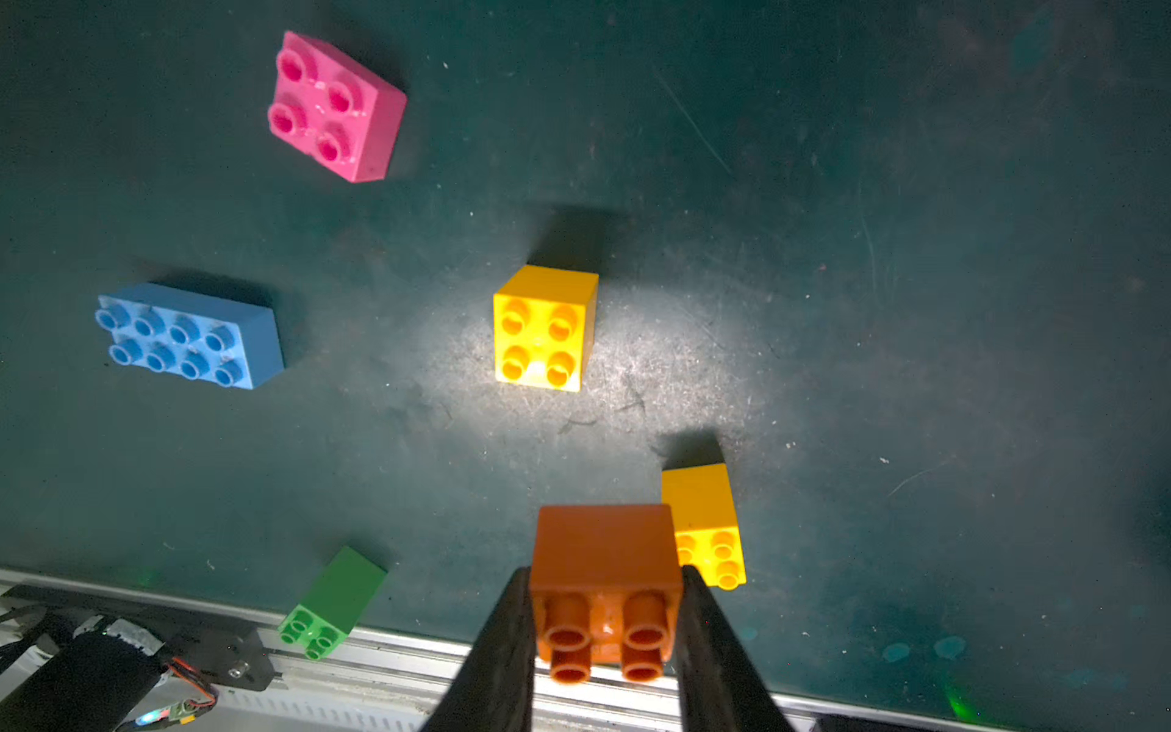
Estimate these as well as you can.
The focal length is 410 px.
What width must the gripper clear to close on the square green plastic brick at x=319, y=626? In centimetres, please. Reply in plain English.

To fit around the square green plastic brick at x=319, y=626, the fingers should spread 3.2 cm.

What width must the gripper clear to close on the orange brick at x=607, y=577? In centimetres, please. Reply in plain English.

To fit around the orange brick at x=607, y=577, the fingers should spread 3.0 cm.

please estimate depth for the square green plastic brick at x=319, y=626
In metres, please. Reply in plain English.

Along the camera's viewing axis, the square green plastic brick at x=319, y=626 is 0.235 m out.

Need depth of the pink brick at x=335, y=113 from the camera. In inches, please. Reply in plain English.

The depth of the pink brick at x=335, y=113 is 5.6 in.

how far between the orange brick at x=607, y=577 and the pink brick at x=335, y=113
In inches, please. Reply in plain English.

The pink brick at x=335, y=113 lies at a distance from the orange brick at x=607, y=577 of about 6.4 in.

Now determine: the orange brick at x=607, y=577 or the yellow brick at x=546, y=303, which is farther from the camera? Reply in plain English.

Given the orange brick at x=607, y=577 and the yellow brick at x=546, y=303, the farther one from the lens is the yellow brick.

